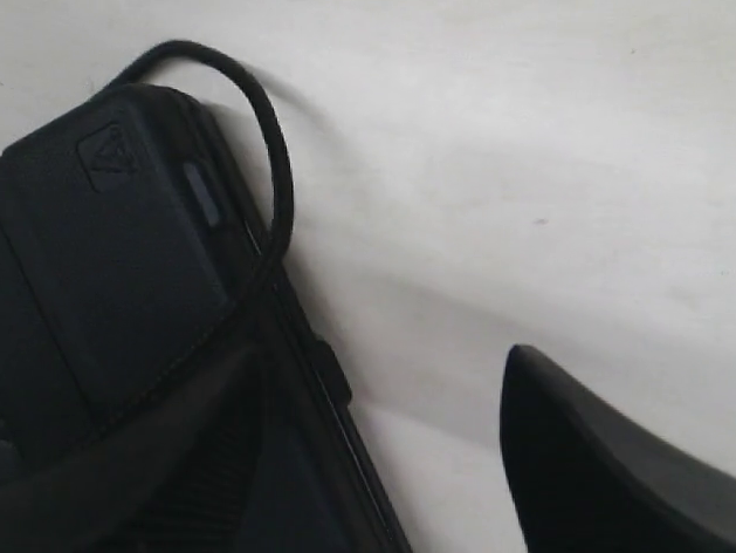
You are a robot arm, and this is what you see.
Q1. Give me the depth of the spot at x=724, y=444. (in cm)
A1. 23.9 centimeters

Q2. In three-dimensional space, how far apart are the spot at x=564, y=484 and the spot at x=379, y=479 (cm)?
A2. 18.2 centimeters

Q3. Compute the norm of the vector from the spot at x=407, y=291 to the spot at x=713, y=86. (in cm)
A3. 14.2 centimeters

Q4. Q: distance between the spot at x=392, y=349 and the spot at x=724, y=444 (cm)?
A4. 14.0 centimeters

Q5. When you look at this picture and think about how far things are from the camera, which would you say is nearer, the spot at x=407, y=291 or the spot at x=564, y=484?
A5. the spot at x=564, y=484

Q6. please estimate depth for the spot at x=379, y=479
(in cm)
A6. 25.8 centimeters

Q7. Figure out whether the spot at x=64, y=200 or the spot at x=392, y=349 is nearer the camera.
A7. the spot at x=64, y=200

